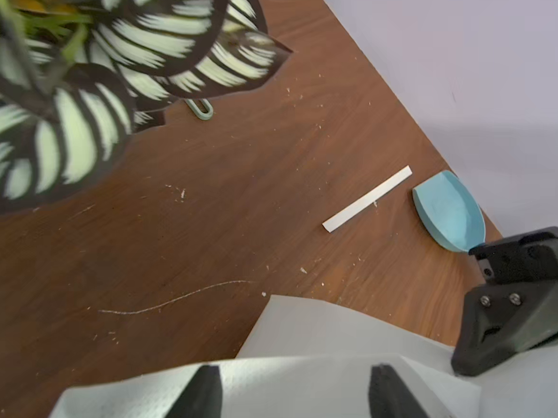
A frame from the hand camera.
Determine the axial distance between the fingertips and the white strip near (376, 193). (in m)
0.373 m
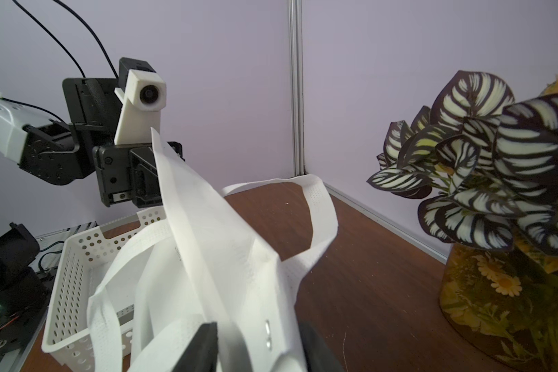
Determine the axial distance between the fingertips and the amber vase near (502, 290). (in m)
0.127 m
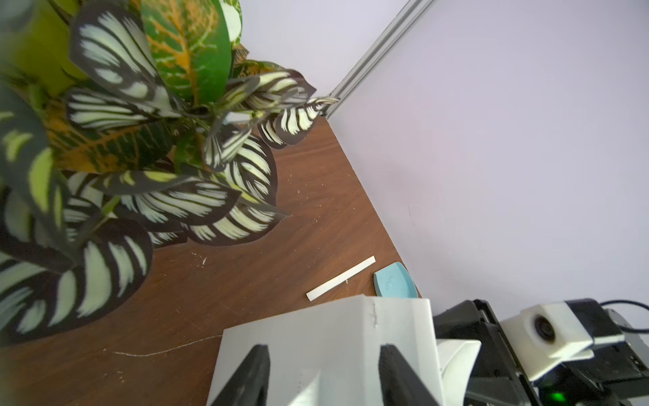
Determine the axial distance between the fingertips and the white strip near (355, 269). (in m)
0.344 m
